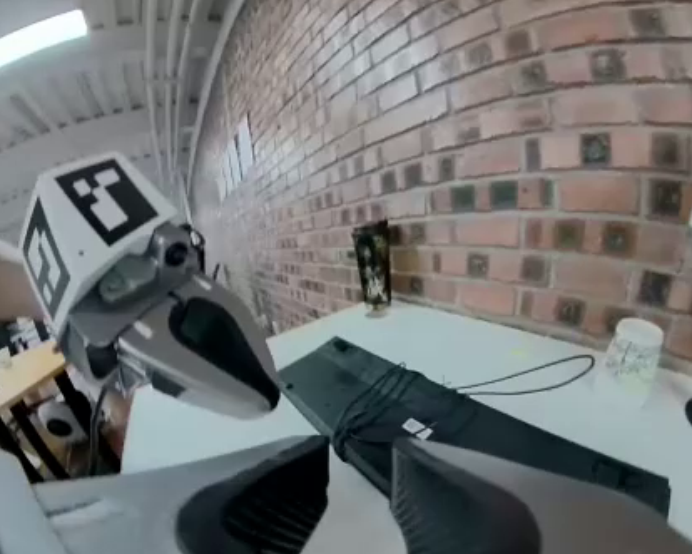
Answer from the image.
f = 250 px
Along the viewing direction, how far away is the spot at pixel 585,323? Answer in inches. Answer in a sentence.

The estimated depth of the spot at pixel 585,323 from the camera is 11.4 inches.

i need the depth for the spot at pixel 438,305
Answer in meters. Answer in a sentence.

The estimated depth of the spot at pixel 438,305 from the camera is 0.532 meters.

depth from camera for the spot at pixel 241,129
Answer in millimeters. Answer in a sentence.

From where the picture was taken, the spot at pixel 241,129 is about 1356 millimeters away.

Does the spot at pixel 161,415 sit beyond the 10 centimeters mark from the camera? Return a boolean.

True

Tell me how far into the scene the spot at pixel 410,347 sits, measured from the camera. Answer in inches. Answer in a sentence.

Seen from the camera, the spot at pixel 410,347 lies at a depth of 15.7 inches.

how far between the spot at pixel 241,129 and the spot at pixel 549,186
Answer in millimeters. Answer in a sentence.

Going straight from the spot at pixel 241,129 to the spot at pixel 549,186 covers 1567 millimeters.

